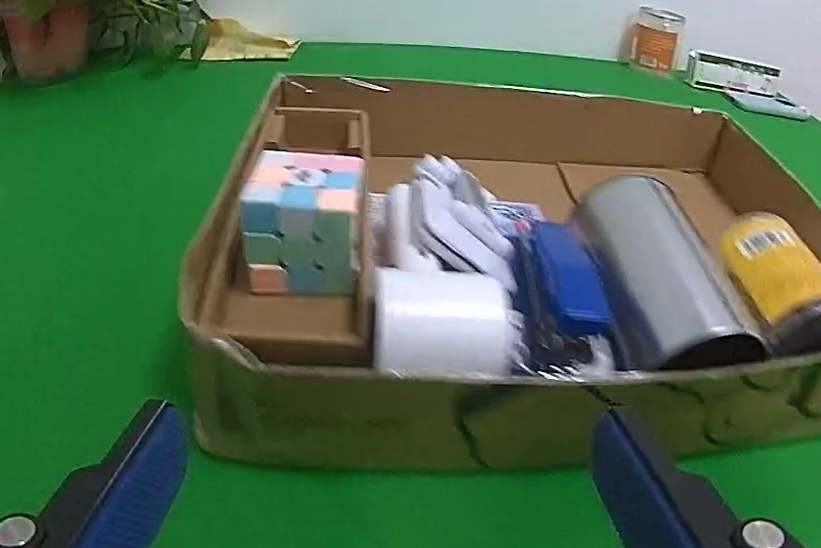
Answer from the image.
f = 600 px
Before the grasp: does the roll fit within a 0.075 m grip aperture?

Yes.

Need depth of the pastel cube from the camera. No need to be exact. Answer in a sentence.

Looking through the camera, the pastel cube is about 0.30 m away.

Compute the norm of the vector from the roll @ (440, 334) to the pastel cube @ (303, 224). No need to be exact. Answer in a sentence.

The distance separating the roll and the pastel cube is roughly 0.10 m.

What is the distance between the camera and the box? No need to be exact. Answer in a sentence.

In this image, the depth of the box is roughly 0.27 m.

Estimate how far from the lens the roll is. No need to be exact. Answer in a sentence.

From where the picture was taken, the roll is about 0.25 m away.

